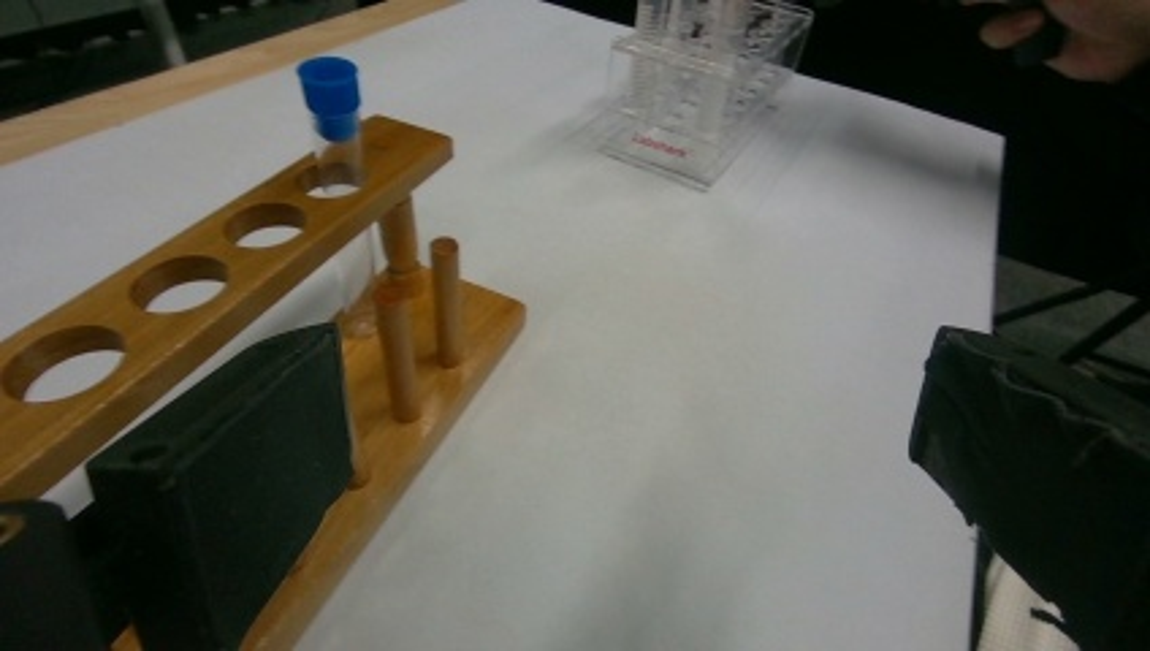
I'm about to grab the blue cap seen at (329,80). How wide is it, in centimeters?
~1.4 cm

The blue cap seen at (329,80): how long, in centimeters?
~2.3 cm

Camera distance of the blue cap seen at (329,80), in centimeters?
~16.3 cm

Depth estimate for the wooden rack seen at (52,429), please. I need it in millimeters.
~118 mm

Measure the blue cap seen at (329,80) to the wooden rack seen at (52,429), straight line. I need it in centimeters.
~10.7 cm

